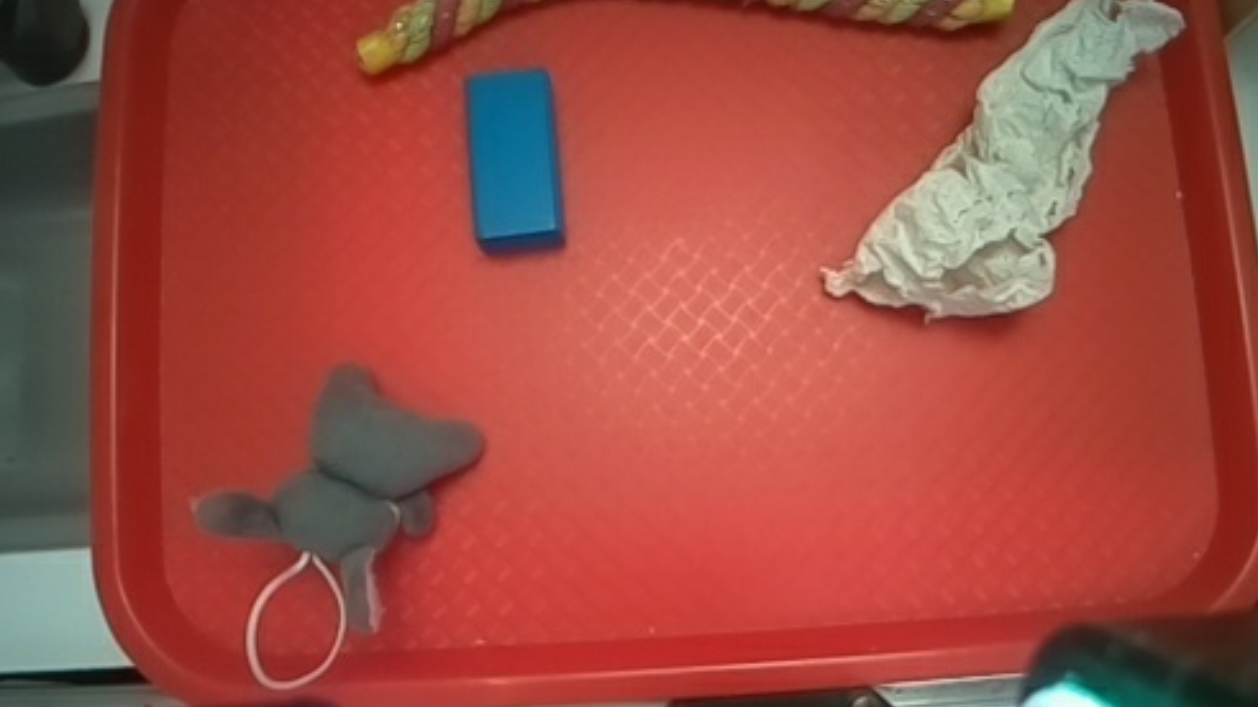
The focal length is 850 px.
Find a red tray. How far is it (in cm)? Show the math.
Pixel: (749, 480)
Endpoints: (99, 306), (1253, 242)
Span in pixels = sqrt((1253 - 99)**2 + (306 - 242)**2) = 1156 px
Physical span ~ 39.3 cm
Depth = focal length * physical span / span in pixels = 850 * 39.3 / 1156 = 28.9 cm
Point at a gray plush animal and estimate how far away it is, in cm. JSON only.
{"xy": [380, 454], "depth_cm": 26.1}
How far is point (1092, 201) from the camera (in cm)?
29.5
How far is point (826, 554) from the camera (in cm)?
28.5
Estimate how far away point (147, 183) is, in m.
0.284
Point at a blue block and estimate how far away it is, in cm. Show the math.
Pixel: (516, 190)
Endpoints: (507, 72), (521, 250)
Span in pixels = sqrt((521 - 507)**2 + (250 - 72)**2) = 179 px
Physical span ~ 6.2 cm
Depth = focal length * physical span / span in pixels = 850 * 6.2 / 179 = 29.4 cm
